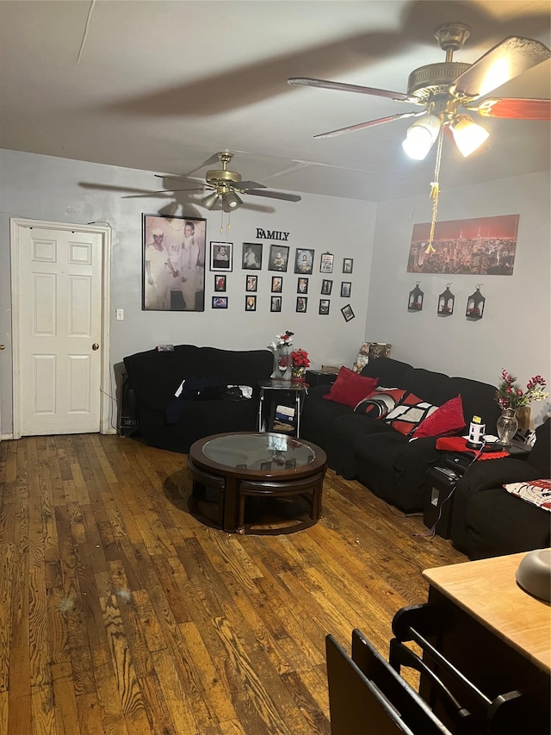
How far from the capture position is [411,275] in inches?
219

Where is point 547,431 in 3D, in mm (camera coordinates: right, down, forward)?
(1845, 431, 3611)

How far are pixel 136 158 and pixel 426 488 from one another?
357 centimetres

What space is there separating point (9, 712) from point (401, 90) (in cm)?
316

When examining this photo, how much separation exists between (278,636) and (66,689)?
94 cm

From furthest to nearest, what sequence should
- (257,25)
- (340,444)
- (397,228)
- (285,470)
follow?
(397,228) → (340,444) → (285,470) → (257,25)

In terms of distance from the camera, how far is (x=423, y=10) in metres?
1.86

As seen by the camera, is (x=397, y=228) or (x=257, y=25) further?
(x=397, y=228)

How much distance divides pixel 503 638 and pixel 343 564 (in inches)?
77.4

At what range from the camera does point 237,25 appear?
2039 mm

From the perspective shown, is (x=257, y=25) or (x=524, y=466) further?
(x=524, y=466)

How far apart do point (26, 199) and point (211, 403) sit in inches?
97.3

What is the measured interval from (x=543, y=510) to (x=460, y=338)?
221 centimetres

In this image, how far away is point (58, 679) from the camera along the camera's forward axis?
2.19m

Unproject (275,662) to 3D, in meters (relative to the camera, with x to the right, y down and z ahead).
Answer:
(0.00, 1.31, 2.37)

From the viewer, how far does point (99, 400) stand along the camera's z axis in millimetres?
5395

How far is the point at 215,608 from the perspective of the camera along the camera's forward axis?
2719 mm

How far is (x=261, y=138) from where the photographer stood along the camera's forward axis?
3.59m

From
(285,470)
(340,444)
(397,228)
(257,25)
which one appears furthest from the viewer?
(397,228)

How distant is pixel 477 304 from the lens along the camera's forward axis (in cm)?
469

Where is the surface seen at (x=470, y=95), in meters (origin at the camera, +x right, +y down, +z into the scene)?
(0.68, -0.95, 1.86)

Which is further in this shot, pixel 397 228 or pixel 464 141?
pixel 397 228

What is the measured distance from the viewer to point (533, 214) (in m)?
4.17
